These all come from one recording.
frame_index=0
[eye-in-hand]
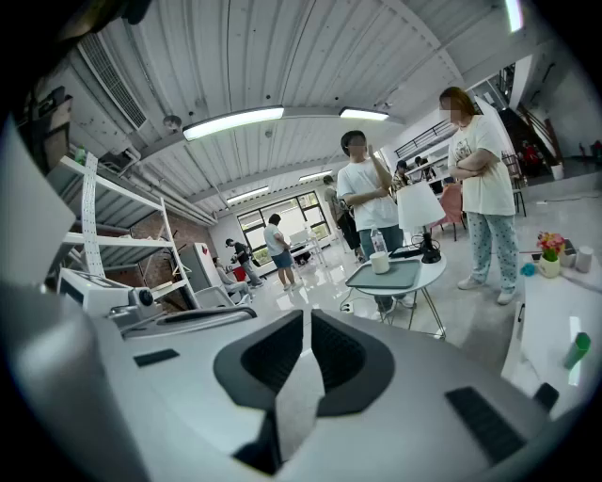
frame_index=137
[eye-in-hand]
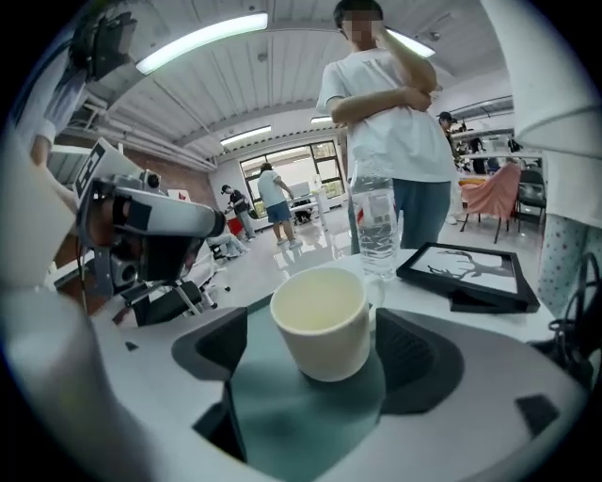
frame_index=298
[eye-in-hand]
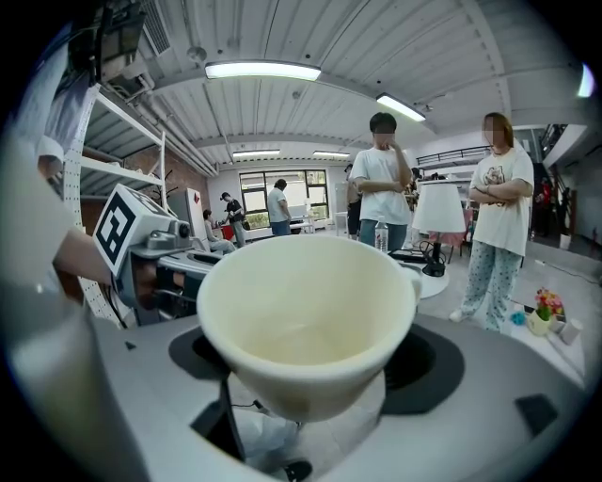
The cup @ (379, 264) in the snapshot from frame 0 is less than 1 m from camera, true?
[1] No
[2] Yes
2
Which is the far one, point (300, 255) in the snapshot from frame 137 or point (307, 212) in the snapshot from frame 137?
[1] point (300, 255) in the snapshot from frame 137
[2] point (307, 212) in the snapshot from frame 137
2
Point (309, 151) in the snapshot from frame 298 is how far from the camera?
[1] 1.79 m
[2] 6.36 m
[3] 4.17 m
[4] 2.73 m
3
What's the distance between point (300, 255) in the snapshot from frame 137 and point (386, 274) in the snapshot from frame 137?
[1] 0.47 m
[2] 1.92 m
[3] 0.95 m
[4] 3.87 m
2
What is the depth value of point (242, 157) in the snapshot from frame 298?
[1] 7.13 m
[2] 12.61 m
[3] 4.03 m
3
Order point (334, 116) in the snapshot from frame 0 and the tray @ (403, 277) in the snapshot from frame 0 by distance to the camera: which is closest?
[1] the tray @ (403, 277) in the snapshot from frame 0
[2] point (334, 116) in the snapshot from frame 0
1
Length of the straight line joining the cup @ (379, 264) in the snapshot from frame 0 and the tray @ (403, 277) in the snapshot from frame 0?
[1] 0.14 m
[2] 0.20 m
1
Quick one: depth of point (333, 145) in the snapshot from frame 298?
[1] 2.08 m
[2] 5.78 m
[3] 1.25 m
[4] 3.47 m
4
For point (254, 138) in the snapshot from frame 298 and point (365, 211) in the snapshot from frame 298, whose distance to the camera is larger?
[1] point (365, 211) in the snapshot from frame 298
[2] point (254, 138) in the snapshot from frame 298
2
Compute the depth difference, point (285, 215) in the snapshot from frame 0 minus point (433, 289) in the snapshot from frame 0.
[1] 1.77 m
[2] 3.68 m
2
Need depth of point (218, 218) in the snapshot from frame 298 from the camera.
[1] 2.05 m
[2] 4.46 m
2
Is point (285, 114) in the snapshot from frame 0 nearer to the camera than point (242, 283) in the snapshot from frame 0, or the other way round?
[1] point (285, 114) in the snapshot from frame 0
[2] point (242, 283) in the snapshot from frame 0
1
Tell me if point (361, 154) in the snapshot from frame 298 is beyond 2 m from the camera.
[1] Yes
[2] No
2
